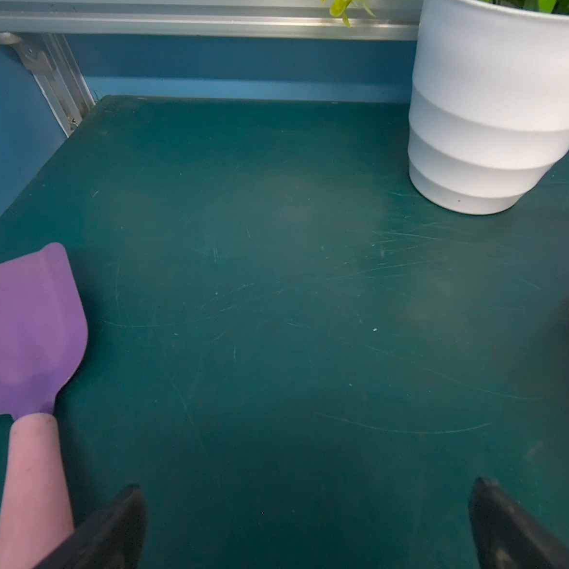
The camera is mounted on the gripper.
For the fingertips to meet the white flower pot @ (500, 114), what sideways, vertical and forward/back shift is required? Reply in plain English.

Approximately 114 millimeters to the right, 96 millimeters up and 148 millimeters forward.

How far forward along the gripper's axis does the purple spatula @ (7, 330) sit relative to the gripper's fingertips? Reply in plain English.

That'd be 91 millimeters.

The purple spatula @ (7, 330) is to the right of the end effector, true? Write 1 for yes and 0 for no.

0

